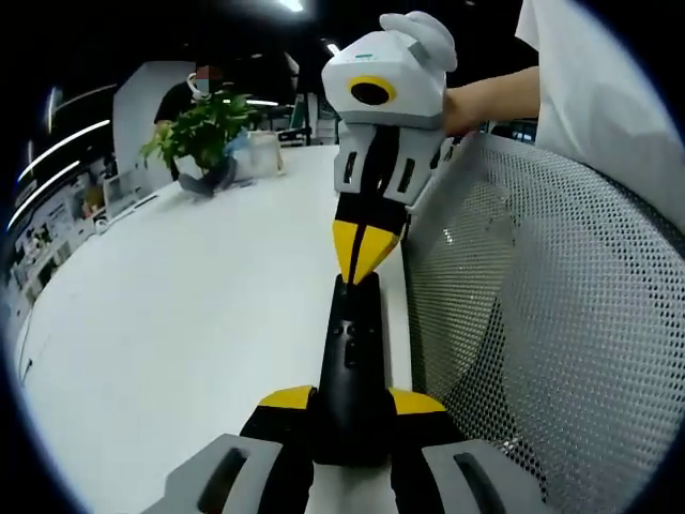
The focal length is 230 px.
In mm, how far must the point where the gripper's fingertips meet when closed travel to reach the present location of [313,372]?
31

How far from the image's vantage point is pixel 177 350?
138 mm

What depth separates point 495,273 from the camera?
14.8 cm

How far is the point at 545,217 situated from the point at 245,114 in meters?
0.710

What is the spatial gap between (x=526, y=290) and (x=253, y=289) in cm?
22.6

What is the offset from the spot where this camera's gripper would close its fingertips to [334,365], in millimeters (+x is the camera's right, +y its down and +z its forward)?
(-9, -1, -4)

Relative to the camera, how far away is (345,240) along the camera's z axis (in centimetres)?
16.4

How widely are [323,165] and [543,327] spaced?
2.466 feet

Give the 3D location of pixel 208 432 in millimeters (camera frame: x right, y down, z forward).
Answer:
(-91, 96, 93)

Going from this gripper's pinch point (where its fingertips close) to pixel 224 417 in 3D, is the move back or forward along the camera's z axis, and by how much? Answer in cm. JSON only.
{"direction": "back", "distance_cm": 2.0}

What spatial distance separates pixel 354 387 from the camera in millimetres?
108

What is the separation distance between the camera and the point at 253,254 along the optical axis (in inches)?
9.88

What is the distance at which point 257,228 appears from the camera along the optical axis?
307 mm

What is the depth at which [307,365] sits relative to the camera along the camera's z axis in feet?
0.465

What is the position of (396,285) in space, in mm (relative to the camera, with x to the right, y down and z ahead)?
(39, 8, 209)

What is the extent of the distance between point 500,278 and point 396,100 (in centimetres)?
14.0

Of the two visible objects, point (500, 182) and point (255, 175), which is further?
point (255, 175)

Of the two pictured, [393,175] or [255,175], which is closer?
[393,175]

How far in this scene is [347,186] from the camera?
0.518 ft

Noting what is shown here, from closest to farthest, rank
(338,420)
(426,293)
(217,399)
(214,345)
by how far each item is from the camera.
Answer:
(338,420), (217,399), (214,345), (426,293)

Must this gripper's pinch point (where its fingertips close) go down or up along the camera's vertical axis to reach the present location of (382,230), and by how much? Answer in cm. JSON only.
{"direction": "up", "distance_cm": 8.2}

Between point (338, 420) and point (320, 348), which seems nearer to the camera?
point (338, 420)

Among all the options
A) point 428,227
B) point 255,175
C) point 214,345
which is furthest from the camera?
point 255,175

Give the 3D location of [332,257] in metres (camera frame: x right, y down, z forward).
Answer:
(-0.025, -0.021, 0.245)

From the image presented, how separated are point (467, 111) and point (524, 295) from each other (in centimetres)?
15.2

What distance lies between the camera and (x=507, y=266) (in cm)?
13.8

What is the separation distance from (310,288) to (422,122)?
16.4 cm
